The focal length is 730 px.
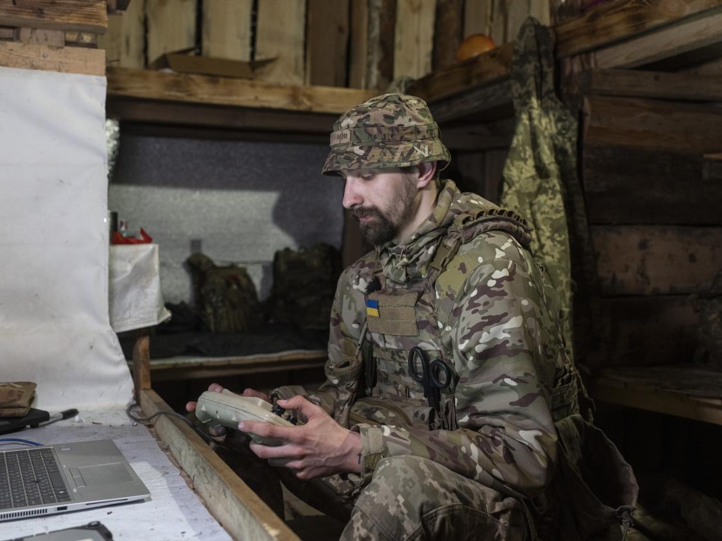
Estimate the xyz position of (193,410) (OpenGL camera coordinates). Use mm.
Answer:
(-527, -443, -2320)

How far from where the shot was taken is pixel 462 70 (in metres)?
4.23

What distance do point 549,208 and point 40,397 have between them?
88.4 inches

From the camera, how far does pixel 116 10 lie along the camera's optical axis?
109 inches

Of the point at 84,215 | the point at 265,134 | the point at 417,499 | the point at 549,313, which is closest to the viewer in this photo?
the point at 417,499

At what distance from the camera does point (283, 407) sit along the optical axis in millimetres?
1985

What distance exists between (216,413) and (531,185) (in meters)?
1.99

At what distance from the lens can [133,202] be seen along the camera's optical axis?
213 inches

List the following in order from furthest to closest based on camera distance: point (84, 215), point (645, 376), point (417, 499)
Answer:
point (645, 376), point (84, 215), point (417, 499)

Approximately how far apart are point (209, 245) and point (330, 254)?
3.07 feet

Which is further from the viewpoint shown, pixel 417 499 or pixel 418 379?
pixel 418 379

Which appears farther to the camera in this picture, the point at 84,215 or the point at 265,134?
the point at 265,134

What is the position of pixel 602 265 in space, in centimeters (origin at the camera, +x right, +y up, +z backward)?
(117, 2, -353)

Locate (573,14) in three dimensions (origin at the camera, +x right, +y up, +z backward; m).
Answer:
(1.02, 1.24, -3.53)

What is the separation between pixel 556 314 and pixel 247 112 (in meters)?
3.00

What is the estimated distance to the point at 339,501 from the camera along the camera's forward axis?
2.39 metres

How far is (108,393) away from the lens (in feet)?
9.09

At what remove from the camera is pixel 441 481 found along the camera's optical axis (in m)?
1.76

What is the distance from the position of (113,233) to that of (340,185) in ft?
10.5

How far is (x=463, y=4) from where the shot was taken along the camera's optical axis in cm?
543

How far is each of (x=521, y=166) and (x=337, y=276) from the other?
248cm

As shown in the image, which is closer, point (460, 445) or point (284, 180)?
point (460, 445)

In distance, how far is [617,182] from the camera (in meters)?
3.54
